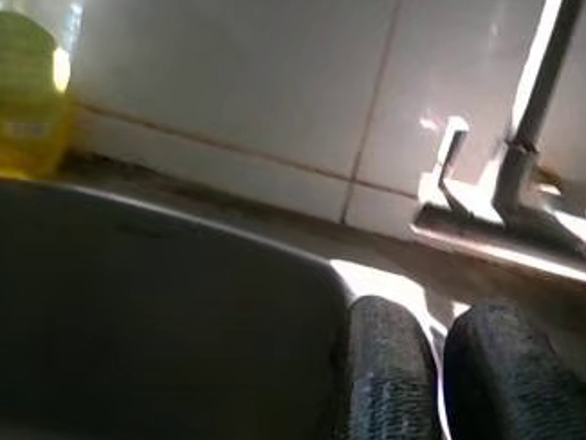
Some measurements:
Question: Find the depth of point [406, 94]. Report lengths in cm. A rough figure will do. Spell it out.
Answer: forty-eight centimetres

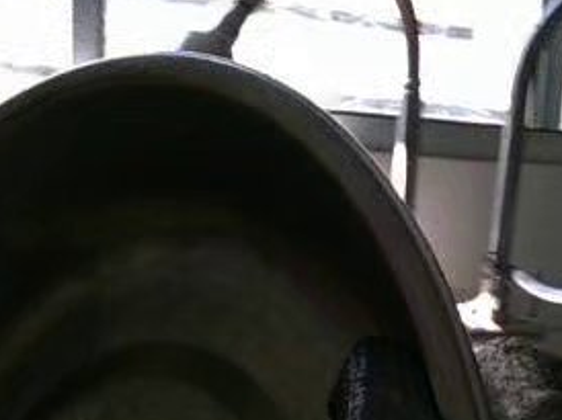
Question: Find the depth of point [226, 156]. Report lengths in cm. A rough figure will do. Spell it out.
Answer: fourteen centimetres

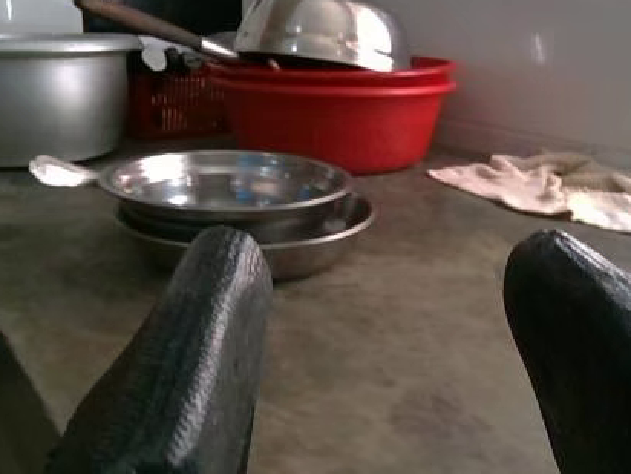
Question: Find the depth of point [383, 421]. Report lengths in cm. A rough figure will do. Spell it out.
Answer: twenty-five centimetres

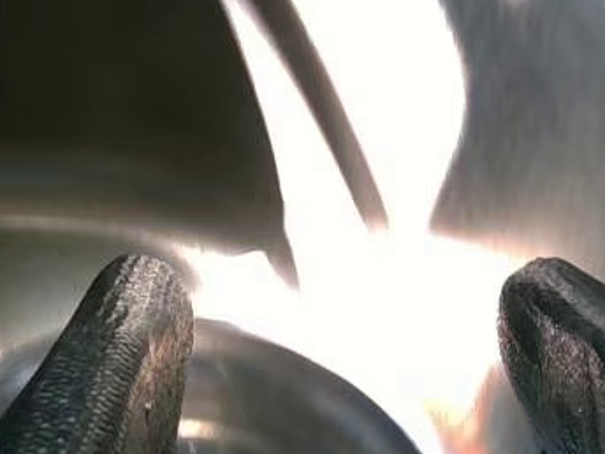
Question: Find the depth of point [528, 58]. Report lengths in cm. A rough figure will do. Spell it out.
Answer: fourteen centimetres

